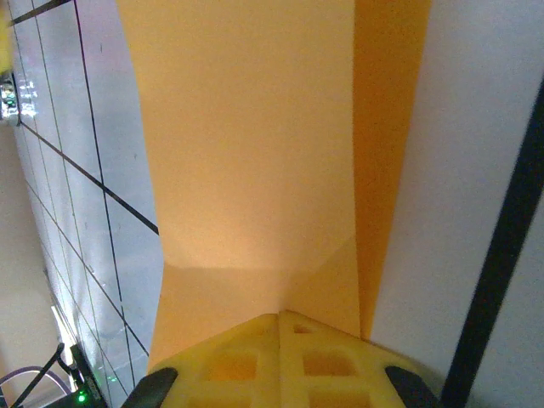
Please determine whether the spot at pixel <391, 326> is closer to the camera than the spot at pixel <47, 235>. Answer yes or no.

yes

Hey, which is nearer the camera, the spot at pixel <82, 116> or the spot at pixel <243, 236>?

spot at pixel <243, 236>

Depth-wise, which is further back, the spot at pixel <182, 25> or the spot at pixel <391, 212>?

spot at pixel <182, 25>

Using depth, how far is the spot at pixel <391, 212> from the spot at pixel <391, 326> (mm)?

24

What's the z-distance of the spot at pixel <20, 154> from the camera (mm)?

490

Find the real distance, not the image one, between the spot at pixel <20, 154> and the spot at pixel <182, 25>. (in mm)

529

